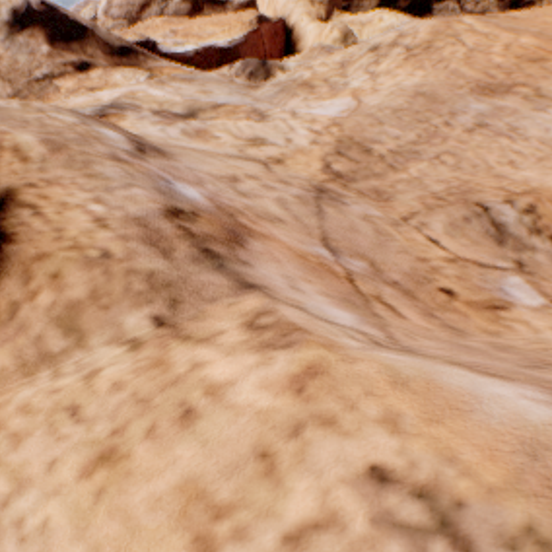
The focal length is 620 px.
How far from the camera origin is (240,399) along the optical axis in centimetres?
308

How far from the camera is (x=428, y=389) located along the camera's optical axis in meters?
2.93

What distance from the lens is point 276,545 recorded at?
2431mm

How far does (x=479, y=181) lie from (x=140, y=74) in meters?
13.8

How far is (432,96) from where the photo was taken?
11.4 meters

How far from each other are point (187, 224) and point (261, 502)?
302 cm

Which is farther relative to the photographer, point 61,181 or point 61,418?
point 61,181

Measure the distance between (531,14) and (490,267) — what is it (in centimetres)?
997

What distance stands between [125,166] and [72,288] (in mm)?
2083

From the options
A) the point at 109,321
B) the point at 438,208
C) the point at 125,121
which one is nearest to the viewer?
the point at 109,321

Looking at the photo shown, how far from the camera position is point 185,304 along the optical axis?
4.37m

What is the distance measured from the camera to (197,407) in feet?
10.3

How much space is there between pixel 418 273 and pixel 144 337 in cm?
335

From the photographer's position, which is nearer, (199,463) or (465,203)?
(199,463)

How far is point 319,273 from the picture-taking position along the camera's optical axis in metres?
5.44

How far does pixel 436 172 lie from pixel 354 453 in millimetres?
7135

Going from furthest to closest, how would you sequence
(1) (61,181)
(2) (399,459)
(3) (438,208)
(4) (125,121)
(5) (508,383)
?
(4) (125,121) → (3) (438,208) → (1) (61,181) → (5) (508,383) → (2) (399,459)

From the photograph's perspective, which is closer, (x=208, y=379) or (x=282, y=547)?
(x=282, y=547)

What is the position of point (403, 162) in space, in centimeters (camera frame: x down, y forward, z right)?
(-153, 946, 174)

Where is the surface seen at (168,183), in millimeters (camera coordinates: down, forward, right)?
(-857, 6108, -1064)

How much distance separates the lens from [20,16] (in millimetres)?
20482

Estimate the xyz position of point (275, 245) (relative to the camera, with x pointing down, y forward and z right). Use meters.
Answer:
(-0.23, 5.63, -0.03)

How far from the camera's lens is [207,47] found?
1397 inches
